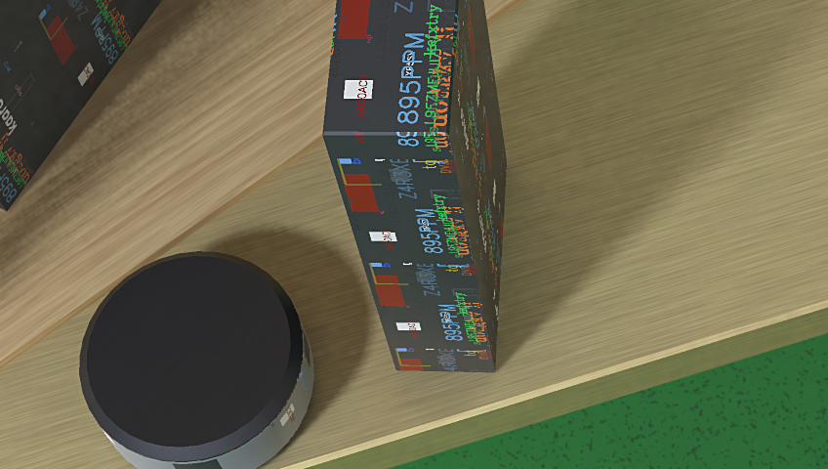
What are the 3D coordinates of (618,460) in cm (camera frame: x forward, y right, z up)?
(160.2, 17.1, -18.9)

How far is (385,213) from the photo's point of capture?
0.617 metres

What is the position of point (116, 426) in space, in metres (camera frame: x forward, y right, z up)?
(0.701, -0.109, -0.070)

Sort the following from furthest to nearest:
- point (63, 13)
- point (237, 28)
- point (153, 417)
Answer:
point (237, 28)
point (63, 13)
point (153, 417)

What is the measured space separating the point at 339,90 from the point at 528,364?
0.191 m

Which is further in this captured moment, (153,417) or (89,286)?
(89,286)

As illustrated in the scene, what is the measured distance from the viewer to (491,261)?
71.0 cm

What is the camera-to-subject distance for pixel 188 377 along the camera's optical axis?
70.7cm

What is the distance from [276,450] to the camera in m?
0.720

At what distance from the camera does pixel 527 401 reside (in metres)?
0.729

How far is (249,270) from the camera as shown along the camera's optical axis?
0.724 metres

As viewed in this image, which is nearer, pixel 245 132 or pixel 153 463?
pixel 153 463

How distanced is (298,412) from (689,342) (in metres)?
0.151

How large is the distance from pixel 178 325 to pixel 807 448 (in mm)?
976

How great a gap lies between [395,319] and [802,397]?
98.1 cm

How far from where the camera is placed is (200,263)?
0.727 metres

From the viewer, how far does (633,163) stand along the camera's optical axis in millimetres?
765
